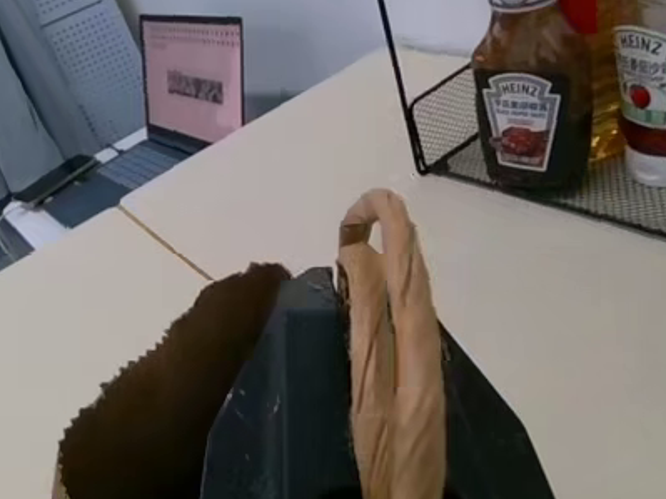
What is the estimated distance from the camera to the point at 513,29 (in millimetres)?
434

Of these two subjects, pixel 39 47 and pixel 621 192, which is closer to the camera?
pixel 621 192

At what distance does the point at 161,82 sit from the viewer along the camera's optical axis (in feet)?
3.65

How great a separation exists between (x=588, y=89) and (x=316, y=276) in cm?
41.3

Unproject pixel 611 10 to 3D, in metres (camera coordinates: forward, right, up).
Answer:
(0.429, 0.177, 0.152)

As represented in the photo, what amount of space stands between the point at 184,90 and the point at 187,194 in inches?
17.97

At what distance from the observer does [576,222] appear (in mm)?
459

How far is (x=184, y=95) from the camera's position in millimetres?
1061

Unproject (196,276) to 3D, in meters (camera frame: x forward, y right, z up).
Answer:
(0.533, -0.112, -0.022)

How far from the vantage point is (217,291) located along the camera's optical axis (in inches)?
4.89

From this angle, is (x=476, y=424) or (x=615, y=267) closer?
(x=476, y=424)

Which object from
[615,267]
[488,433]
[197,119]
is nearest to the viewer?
[488,433]

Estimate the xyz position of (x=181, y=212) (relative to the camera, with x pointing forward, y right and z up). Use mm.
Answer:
(631, -148, 36)

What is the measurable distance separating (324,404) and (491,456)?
0.053ft

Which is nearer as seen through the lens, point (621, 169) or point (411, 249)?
point (411, 249)

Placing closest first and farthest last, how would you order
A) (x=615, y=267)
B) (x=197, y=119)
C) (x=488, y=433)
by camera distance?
(x=488, y=433) < (x=615, y=267) < (x=197, y=119)

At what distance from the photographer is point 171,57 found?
106.2 cm

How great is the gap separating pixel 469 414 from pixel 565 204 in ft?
1.43

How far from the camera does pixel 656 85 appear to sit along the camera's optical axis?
0.42m

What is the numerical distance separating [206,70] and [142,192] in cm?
36.4

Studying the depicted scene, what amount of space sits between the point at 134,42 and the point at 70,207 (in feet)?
1.83

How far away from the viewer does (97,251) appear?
61.8 centimetres

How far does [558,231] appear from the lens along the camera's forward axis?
457 mm
